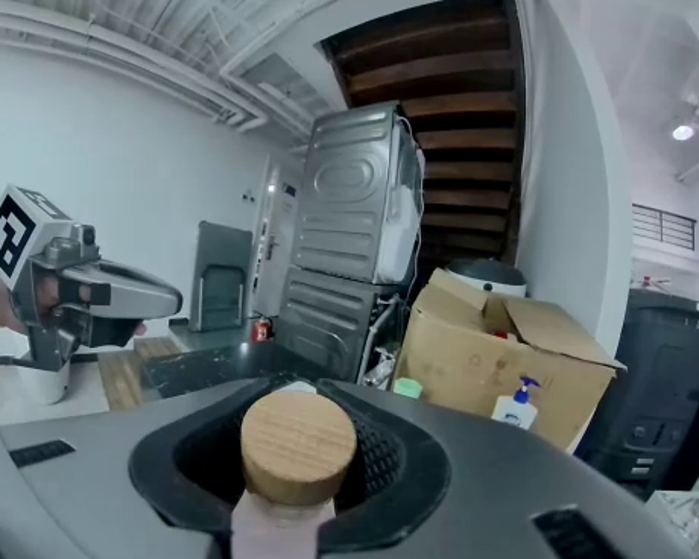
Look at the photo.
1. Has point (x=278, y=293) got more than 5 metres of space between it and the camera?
no
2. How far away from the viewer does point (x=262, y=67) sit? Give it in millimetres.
That's 1442 millimetres.
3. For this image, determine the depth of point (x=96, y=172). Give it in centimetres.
Roughly 101.5 centimetres.
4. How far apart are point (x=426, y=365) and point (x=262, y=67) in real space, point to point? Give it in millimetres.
That's roughly 2425 millimetres.
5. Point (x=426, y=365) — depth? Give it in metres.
It's about 0.611 metres away.
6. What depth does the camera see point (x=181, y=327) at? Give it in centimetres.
It's 186.7 centimetres away.
